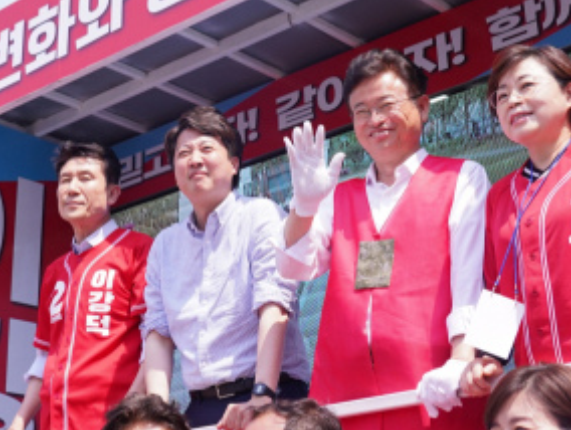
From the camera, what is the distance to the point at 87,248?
450 cm

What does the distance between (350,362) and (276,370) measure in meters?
0.38

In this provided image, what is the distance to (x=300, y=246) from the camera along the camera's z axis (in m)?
3.28

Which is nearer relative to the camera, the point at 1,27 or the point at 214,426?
the point at 214,426

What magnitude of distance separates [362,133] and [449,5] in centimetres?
186

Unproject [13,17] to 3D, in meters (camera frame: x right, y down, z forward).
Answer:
(-1.31, -0.96, 5.20)

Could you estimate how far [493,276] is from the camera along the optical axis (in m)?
3.09

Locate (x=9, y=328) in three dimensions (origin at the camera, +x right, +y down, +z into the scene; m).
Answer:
(-1.52, 0.62, 6.01)

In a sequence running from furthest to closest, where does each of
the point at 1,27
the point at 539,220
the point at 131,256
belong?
the point at 1,27, the point at 131,256, the point at 539,220

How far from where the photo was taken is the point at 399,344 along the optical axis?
307 centimetres

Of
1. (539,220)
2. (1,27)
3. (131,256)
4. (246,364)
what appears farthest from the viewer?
(1,27)

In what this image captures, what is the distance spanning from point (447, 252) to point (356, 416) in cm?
53

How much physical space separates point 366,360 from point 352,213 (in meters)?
0.47

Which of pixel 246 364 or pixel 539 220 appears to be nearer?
pixel 539 220

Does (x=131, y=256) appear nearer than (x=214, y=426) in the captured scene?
No

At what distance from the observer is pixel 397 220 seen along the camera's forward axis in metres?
3.23

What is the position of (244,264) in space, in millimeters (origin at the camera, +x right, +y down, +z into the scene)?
(-143, 170, 3792)

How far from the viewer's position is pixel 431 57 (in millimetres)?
5034

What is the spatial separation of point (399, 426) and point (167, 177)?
10.9 feet

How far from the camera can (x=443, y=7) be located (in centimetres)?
499

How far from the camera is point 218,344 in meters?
3.74

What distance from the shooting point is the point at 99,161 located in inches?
180

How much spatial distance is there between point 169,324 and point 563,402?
182 cm
